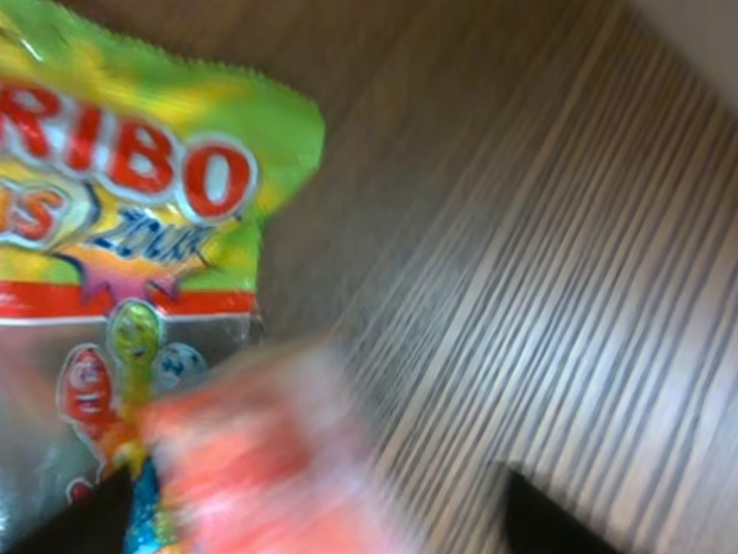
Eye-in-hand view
Input: Which is further into the scene, pixel x=510, y=247 or pixel x=688, y=293?
Output: Pixel x=688, y=293
Input: please estimate depth for pixel x=488, y=196
[cm] Round it.
Output: ~21 cm
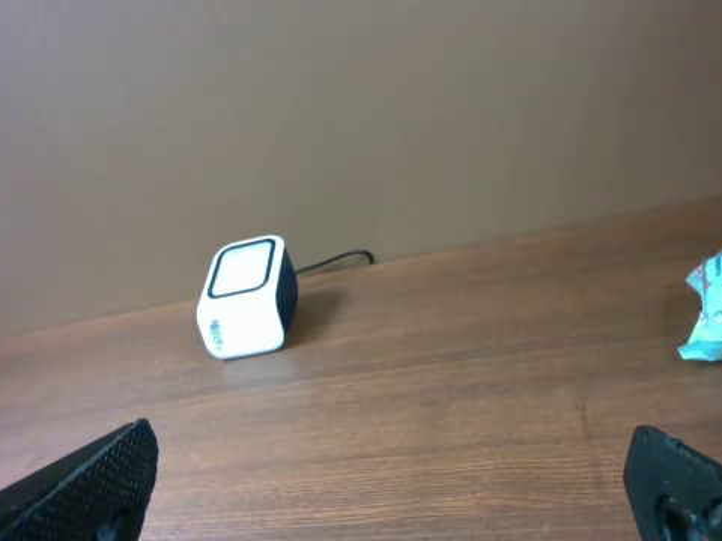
Input: Which is further into the scene, pixel x=635, y=142 or pixel x=509, y=364?
Output: Pixel x=635, y=142
Input: please estimate depth for pixel x=336, y=401
[cm] Round it.
Output: ~41 cm
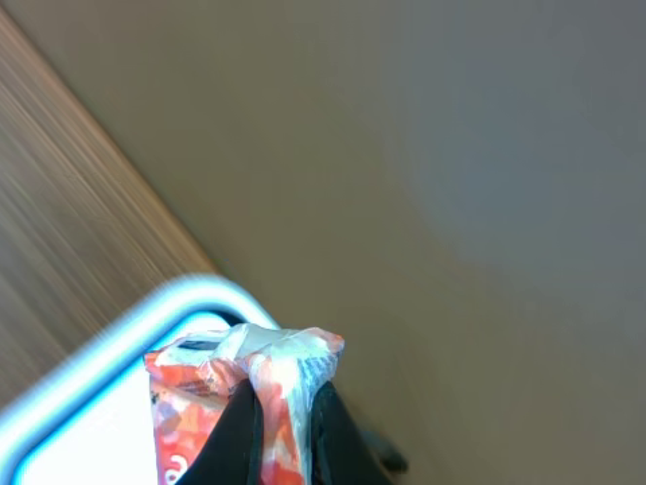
Input: Which is further into the scene, pixel x=58, y=220 or pixel x=295, y=26?
Output: Pixel x=58, y=220
Input: please estimate depth for pixel x=197, y=154
[cm] Round it.
Output: ~24 cm
